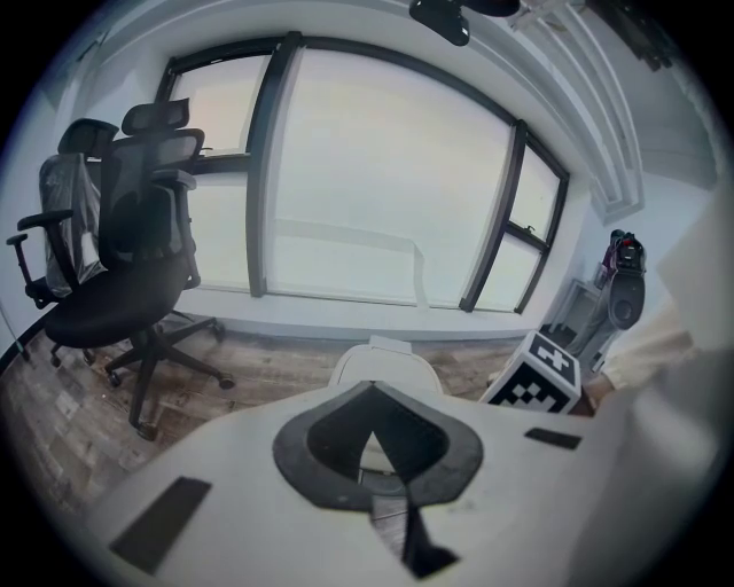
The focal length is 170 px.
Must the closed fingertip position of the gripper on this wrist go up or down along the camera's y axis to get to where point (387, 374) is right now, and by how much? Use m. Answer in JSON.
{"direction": "down", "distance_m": 0.096}

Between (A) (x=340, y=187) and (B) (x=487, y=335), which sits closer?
(A) (x=340, y=187)

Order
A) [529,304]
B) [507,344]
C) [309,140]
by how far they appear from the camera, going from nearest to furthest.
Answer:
[309,140] → [507,344] → [529,304]

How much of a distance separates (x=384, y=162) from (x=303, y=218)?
0.600m

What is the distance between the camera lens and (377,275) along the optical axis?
1223mm

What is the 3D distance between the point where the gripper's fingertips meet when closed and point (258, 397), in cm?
71.6

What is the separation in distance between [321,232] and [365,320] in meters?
0.611

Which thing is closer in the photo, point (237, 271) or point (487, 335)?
point (237, 271)

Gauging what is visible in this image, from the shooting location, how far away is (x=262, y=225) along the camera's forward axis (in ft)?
2.904

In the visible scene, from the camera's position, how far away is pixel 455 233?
3.880 ft

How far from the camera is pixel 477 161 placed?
0.950 metres

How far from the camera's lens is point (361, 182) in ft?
3.047

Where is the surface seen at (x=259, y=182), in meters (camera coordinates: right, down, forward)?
(-0.595, -0.601, 0.744)

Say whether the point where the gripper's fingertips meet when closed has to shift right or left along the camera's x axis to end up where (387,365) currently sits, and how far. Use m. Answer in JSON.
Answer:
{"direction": "right", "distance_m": 0.025}

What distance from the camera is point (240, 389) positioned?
0.551 meters

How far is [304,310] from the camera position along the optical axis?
3.323 ft

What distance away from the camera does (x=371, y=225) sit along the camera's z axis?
1057mm

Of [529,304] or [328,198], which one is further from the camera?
[529,304]

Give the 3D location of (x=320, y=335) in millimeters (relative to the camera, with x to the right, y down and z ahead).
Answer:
(-276, 230, 927)

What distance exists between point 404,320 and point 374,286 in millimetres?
329

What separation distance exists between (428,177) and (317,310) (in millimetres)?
1115

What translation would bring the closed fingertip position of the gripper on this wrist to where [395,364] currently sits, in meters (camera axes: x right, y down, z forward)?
(0.042, 0.088, 0.222)

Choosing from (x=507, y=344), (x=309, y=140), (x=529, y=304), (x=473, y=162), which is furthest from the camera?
(x=529, y=304)

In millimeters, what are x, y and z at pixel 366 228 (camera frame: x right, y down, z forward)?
(-24, -418, 1061)

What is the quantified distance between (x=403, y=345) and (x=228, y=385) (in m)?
0.706

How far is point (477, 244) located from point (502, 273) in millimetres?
496

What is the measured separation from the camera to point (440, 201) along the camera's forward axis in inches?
41.50
